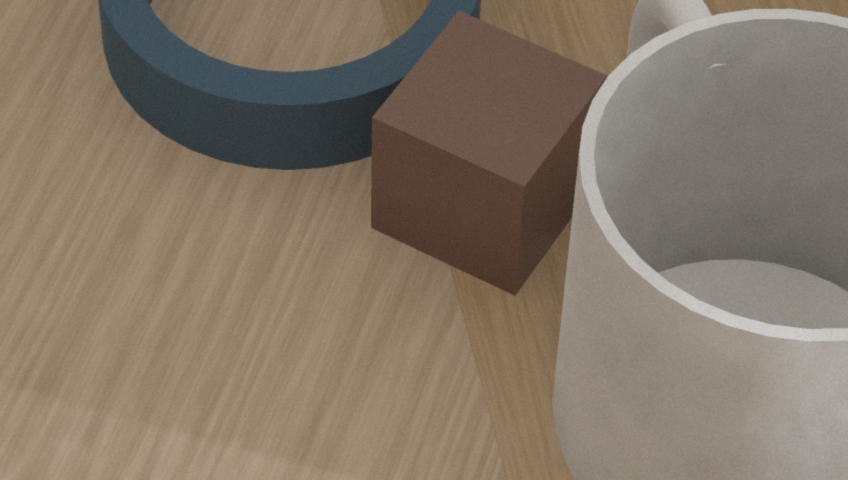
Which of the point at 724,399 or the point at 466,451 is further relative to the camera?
the point at 466,451

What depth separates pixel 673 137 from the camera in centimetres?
57.3

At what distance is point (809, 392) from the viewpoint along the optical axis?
509 millimetres

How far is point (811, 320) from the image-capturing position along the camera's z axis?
60.3 centimetres

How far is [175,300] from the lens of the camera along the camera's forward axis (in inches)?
23.94

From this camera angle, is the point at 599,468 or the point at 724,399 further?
the point at 599,468

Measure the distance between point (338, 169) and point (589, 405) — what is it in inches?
4.47

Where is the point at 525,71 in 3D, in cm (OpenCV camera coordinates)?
(2.4, -4.0, 60.2)

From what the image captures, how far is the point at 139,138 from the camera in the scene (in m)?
0.640

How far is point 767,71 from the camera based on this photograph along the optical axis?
56.3 centimetres

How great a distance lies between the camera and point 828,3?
676 mm

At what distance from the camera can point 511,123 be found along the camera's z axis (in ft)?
1.941

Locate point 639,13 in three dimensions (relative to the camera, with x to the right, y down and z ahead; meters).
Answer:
(0.050, -0.052, 0.588)

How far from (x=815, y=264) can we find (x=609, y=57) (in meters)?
0.087

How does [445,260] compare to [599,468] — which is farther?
[445,260]

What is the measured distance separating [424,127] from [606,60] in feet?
0.286

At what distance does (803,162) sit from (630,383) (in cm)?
8.4
